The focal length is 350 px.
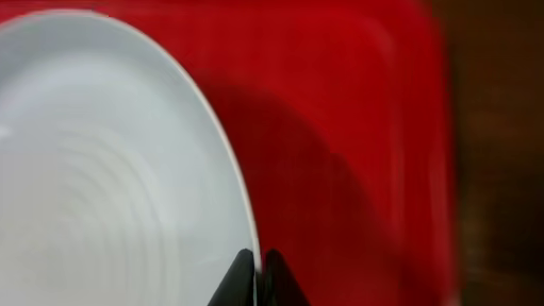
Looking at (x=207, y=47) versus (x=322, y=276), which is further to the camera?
(x=207, y=47)

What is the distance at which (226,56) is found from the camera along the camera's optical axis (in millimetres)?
165

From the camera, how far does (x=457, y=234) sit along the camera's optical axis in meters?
0.147

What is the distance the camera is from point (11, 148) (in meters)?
0.143

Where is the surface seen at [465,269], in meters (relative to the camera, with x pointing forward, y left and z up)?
(0.144, -0.078, -0.047)

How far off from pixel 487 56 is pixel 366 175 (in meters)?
0.080

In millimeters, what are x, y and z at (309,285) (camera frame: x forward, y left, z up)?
(145, -15, -54)

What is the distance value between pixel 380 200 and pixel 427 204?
0.018 meters

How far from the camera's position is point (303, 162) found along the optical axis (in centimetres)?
15.4

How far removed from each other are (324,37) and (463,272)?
0.387ft

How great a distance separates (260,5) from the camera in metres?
0.169

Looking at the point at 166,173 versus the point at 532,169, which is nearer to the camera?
the point at 166,173

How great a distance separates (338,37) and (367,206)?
80mm

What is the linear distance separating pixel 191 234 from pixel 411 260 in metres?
0.088

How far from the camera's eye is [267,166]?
6.09 inches

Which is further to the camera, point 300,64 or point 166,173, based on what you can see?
point 300,64

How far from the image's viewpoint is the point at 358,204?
149 mm

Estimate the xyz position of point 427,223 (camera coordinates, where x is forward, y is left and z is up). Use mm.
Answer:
(138, -61, -28)

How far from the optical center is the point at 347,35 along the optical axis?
0.537 feet

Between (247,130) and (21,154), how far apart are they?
97 millimetres

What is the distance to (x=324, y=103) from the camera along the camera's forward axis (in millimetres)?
158
